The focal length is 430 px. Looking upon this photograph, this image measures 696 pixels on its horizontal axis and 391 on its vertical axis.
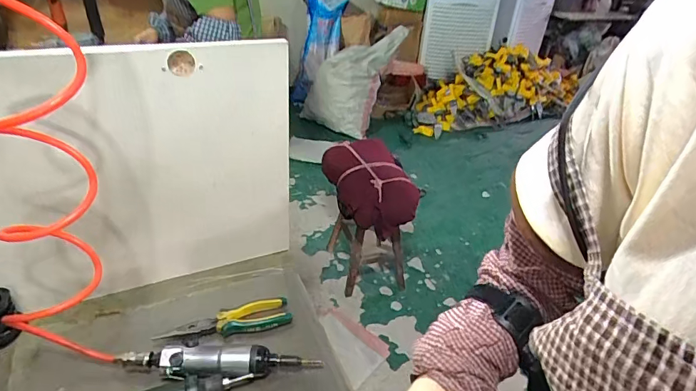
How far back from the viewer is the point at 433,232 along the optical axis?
2.00 metres

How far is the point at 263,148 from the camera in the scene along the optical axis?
0.72 metres

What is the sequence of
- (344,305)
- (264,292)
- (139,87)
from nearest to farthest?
(139,87), (264,292), (344,305)

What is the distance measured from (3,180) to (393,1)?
8.418 ft

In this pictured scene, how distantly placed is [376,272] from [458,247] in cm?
39.9

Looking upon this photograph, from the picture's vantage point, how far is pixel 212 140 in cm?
67.2

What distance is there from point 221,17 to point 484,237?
1.38 meters

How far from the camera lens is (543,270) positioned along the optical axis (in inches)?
15.11

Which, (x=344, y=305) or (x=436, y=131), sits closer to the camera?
(x=344, y=305)

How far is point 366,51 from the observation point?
261.3 centimetres

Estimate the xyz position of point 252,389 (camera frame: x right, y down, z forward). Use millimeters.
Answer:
(-128, 260, 579)

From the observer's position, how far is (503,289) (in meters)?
0.40

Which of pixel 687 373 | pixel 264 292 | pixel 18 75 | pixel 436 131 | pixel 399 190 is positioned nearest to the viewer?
pixel 687 373

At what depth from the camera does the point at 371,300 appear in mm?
1700

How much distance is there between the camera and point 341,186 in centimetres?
148.2

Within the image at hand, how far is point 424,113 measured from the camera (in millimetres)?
2811

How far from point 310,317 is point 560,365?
1.483 ft

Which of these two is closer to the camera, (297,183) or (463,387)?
(463,387)

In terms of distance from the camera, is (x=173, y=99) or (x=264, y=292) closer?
(x=173, y=99)

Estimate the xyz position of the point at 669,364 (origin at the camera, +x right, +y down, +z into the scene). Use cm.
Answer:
(16.2, 8.5, 21.7)

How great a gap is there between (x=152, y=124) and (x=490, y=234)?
1.64m

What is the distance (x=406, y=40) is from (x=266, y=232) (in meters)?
2.17

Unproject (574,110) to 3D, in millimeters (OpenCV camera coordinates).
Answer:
(156, -58, 297)
